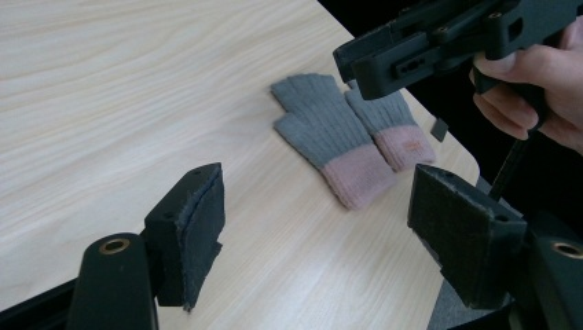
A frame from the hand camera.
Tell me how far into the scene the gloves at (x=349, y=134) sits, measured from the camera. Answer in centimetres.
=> 32.0 centimetres.
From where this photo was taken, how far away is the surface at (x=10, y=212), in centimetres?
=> 17.5 centimetres.
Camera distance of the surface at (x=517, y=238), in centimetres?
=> 6.7 centimetres.
